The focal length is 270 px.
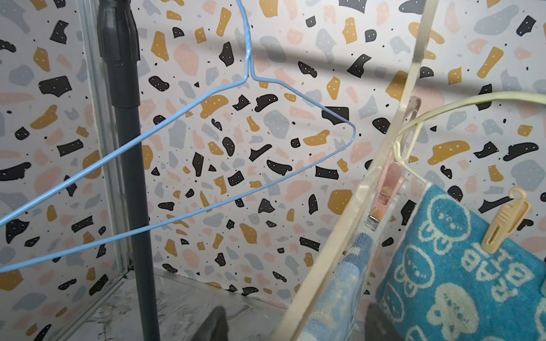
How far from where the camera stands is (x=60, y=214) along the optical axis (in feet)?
2.157

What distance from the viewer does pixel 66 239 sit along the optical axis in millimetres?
685

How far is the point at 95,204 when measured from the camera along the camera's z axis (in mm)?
738

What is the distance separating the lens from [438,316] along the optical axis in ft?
0.960

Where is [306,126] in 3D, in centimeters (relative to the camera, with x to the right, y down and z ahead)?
(7.3, -9.0, 57.7)

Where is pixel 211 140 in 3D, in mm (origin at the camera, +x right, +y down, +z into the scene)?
(-140, -66, 651)

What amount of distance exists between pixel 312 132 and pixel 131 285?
0.629 metres

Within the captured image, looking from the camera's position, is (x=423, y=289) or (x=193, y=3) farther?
(x=193, y=3)

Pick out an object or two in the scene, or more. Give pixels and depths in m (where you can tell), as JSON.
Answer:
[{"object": "peach clothespin", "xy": [503, 223], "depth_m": 0.236}, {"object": "beige plastic hanger", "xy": [318, 280]}, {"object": "teal rabbit-print towel", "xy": [503, 322], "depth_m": 0.241}, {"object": "pink clothespin", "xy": [387, 192]}, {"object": "orange-grey-blue striped towel", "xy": [347, 272]}, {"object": "thin pale-yellow hanger", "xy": [544, 101]}]

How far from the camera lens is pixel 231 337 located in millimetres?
673

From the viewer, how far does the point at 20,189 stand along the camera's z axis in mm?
574

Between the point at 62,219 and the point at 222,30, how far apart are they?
1.744 ft

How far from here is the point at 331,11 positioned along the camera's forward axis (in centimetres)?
48.9

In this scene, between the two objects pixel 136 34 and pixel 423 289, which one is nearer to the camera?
pixel 136 34

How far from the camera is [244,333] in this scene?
0.685 m

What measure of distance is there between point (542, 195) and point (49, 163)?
99.8 cm

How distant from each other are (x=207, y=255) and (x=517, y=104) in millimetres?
780

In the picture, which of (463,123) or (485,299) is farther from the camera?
(463,123)
